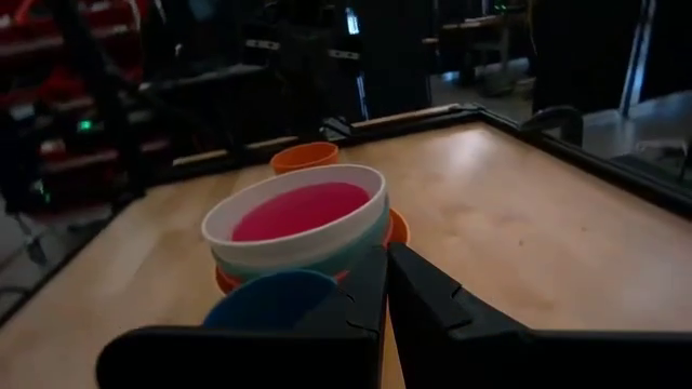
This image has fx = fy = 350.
- Find the depth of the spot at x=186, y=197. Use centimetres. Format: JSON
- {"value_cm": 62.0}
- between the spot at x=492, y=262 and the spot at x=513, y=153 which is further from camera
Format: JSON
- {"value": "spot at x=513, y=153"}
- Need the camera-distance difference: the spot at x=218, y=192 minus the spot at x=564, y=281. Use centimetres. Format: JSON
- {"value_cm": 31.9}
- which is nearer, the spot at x=532, y=321 or the spot at x=571, y=131
Format: JSON
- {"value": "spot at x=532, y=321"}
- Between the spot at x=532, y=321 and the spot at x=571, y=131, how far is it in centimetres? Format: JSON
- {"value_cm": 42.1}
- How far does the spot at x=186, y=197 sit from the spot at x=492, y=262 in centimetres? Format: JSON
- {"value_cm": 51.4}
